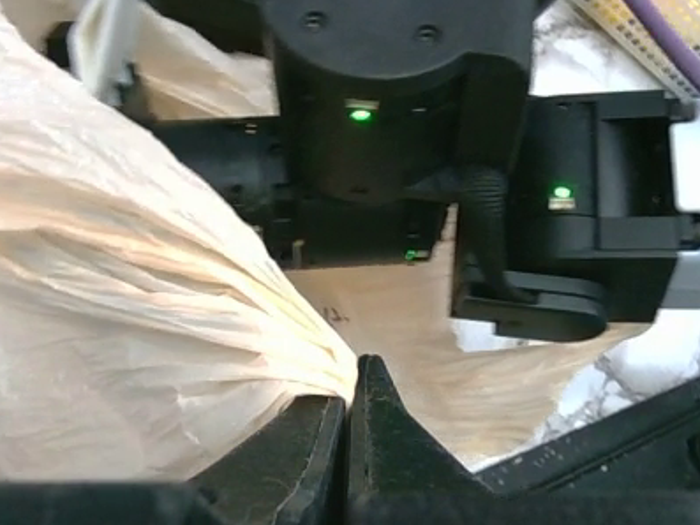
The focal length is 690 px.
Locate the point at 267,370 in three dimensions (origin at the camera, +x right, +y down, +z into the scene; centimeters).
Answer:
(-1.4, 1.8, 11.7)

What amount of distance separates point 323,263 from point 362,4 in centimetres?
9.9

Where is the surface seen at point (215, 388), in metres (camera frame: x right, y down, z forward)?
(-0.023, 0.022, 0.121)

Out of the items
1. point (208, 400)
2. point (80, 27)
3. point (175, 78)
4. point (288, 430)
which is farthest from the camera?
point (175, 78)

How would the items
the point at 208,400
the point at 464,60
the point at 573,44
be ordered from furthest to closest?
1. the point at 573,44
2. the point at 464,60
3. the point at 208,400

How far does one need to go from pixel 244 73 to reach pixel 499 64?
15.8 cm

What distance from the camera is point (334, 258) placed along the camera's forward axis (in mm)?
240

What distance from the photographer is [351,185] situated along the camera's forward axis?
200 millimetres

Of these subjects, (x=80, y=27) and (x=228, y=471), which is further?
(x=80, y=27)

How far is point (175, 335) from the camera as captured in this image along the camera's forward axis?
12.3cm

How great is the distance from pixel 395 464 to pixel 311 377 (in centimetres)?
3.6

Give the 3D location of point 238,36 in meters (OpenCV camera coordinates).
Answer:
(-0.050, -0.102, 0.317)

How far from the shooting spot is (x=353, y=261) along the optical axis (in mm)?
243

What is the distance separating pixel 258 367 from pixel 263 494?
4.4 cm

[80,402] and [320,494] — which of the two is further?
[80,402]

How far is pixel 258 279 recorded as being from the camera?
0.12 metres

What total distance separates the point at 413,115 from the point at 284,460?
4.24 inches

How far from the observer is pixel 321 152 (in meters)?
0.19

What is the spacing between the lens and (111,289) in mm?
127

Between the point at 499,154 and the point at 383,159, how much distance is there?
0.03 metres

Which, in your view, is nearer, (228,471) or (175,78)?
(228,471)

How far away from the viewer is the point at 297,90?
6.75 inches

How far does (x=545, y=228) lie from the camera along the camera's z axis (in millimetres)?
215
